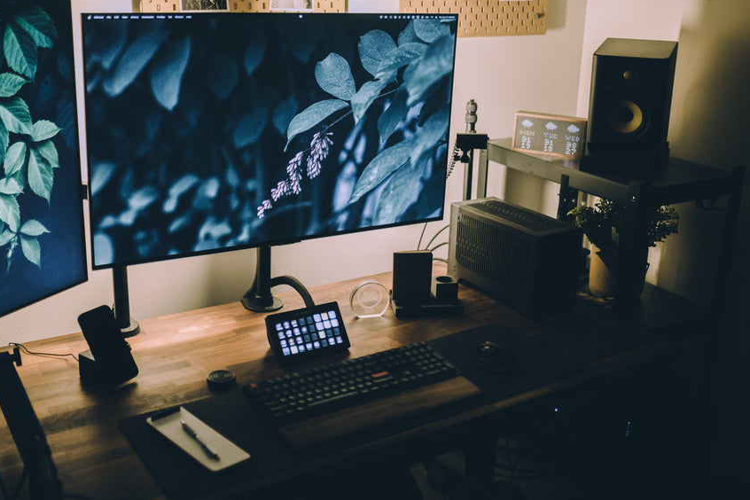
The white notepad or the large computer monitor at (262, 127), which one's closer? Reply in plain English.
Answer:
The nearer to the camera, of the large computer monitor at (262, 127) and the white notepad, is the white notepad.
